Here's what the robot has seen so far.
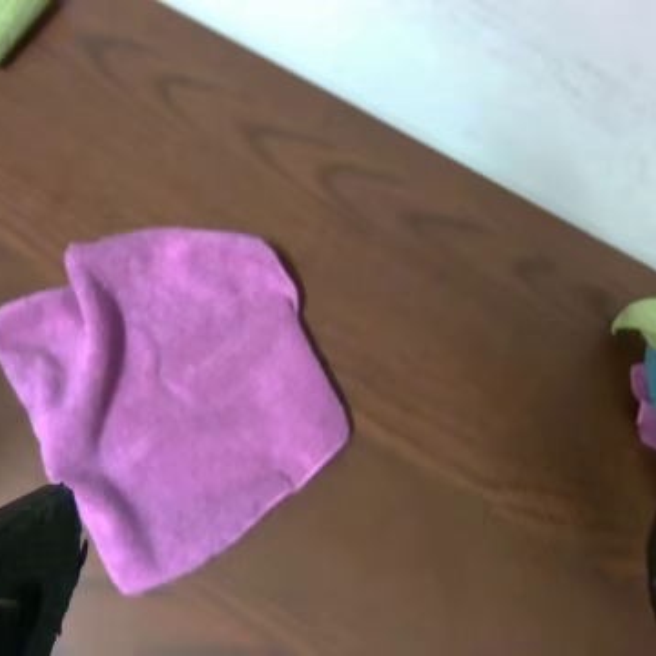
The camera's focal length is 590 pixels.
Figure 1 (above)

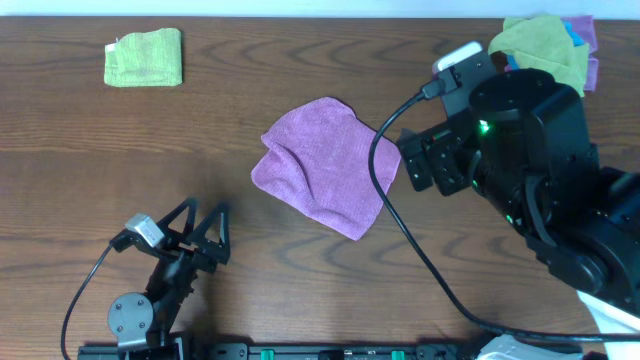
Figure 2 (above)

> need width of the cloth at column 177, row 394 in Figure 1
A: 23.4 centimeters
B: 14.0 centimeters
A
